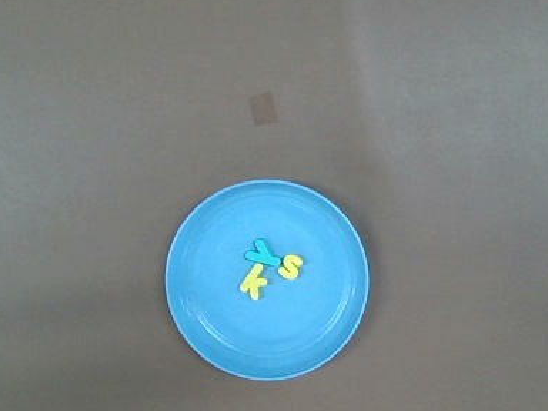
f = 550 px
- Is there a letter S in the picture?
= Yes, there is.
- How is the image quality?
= The image is slightly soft and grainy, with fairly dim lighting.
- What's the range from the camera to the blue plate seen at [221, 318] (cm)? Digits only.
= 55.4
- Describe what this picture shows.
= A round blue plate holding three small letter shapes, two yellow and one teal, sits on a plain brownish-grey surface.
